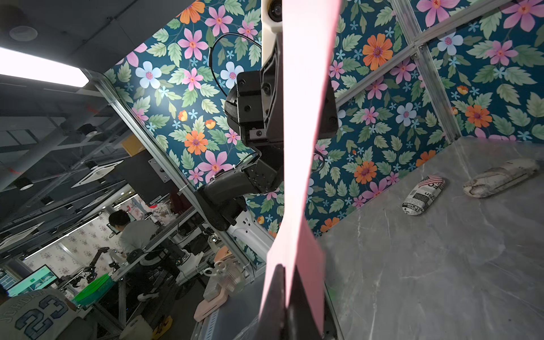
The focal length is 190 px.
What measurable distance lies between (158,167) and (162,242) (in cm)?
32.1

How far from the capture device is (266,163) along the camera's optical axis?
11.57 inches

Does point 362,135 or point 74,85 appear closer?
point 74,85

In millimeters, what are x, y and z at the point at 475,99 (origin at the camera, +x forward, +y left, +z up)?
(659, -673, 215)

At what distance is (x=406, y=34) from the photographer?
0.72 m

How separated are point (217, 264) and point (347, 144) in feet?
2.47

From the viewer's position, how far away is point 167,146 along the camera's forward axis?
2.449ft

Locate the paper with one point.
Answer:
[306, 117]

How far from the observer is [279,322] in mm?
60

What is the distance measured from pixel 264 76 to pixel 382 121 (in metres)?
0.76

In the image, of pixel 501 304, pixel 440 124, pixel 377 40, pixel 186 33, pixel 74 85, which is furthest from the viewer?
pixel 440 124

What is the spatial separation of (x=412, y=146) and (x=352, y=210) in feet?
1.20

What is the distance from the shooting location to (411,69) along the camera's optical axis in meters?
0.76

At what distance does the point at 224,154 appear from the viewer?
0.77 metres

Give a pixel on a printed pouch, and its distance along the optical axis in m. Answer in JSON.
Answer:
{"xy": [423, 193], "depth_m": 0.602}

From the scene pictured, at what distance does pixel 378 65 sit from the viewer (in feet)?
2.45

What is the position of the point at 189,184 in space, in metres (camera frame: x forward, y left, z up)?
(0.773, 0.373, -0.069)

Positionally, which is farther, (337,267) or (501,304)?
(337,267)

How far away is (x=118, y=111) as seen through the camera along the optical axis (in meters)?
0.67
